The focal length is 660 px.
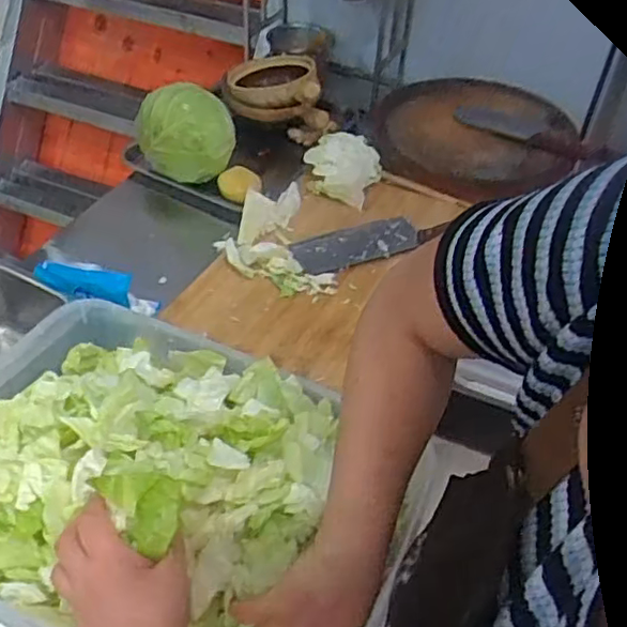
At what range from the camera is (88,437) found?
0.581 meters

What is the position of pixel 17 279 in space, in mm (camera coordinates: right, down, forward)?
(-367, -42, 825)

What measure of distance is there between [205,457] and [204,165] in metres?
0.636

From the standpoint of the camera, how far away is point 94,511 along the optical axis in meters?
0.492

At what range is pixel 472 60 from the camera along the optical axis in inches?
57.21

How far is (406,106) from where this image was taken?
1270mm

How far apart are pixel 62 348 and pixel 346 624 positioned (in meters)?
0.417

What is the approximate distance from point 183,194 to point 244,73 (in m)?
0.317

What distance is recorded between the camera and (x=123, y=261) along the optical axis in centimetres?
104.1

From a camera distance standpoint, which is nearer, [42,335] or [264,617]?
[264,617]

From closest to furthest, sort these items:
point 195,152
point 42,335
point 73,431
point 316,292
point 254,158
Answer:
point 73,431, point 42,335, point 316,292, point 195,152, point 254,158

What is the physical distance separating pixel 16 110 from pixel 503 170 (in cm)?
128.7

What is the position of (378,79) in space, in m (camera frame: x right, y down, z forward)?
(0.137, -0.494, 1.404)

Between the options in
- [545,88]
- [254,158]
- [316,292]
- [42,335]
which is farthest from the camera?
[545,88]

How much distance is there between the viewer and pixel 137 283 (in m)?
1.044

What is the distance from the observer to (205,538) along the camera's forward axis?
0.552 meters

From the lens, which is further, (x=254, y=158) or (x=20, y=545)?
(x=254, y=158)

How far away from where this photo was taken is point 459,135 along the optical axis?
1.194 meters

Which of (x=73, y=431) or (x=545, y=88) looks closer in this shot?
(x=73, y=431)

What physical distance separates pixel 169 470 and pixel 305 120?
0.844 metres

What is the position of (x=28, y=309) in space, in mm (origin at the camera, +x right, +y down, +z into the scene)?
(-366, -5, 853)

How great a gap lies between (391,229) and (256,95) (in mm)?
402

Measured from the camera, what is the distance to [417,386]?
1.518ft
